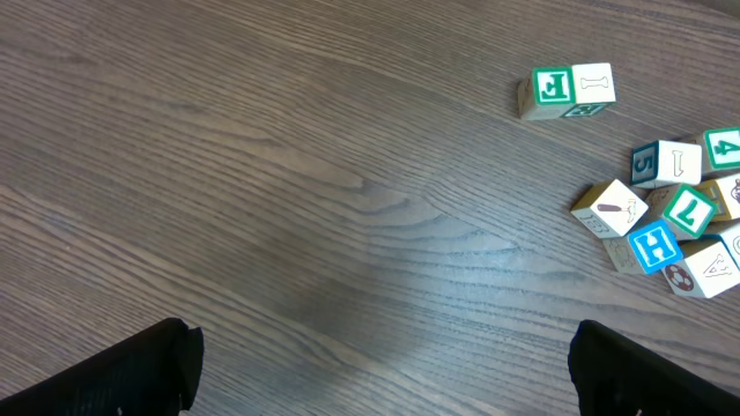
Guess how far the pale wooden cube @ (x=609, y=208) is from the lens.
26.5 centimetres
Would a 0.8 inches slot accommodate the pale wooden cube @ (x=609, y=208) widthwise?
no
